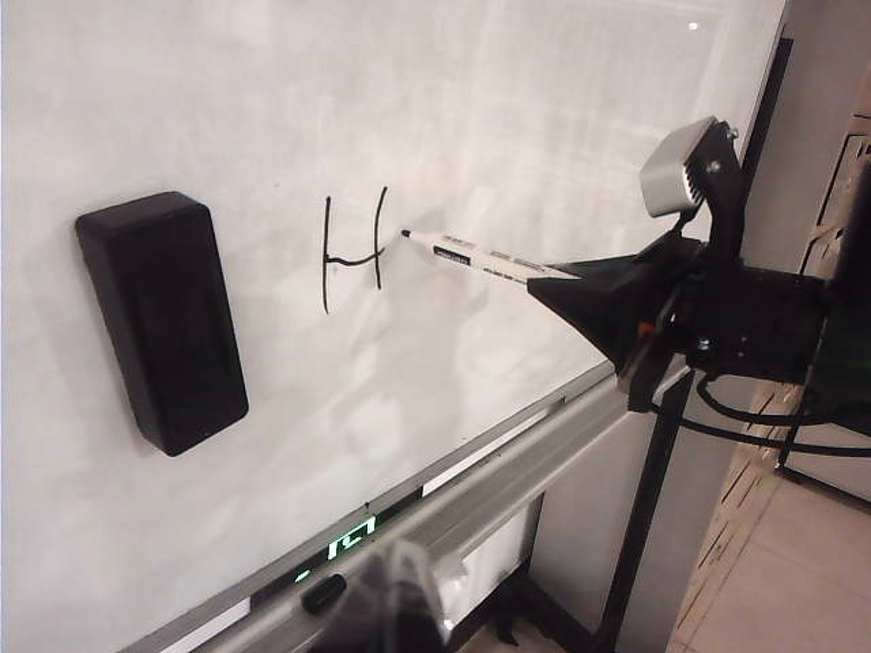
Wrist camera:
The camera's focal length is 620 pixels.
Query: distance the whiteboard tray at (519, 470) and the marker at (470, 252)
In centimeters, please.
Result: 32.7
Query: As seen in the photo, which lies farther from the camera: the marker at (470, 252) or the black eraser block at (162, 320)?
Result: marker
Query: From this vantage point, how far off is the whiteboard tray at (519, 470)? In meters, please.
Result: 0.659
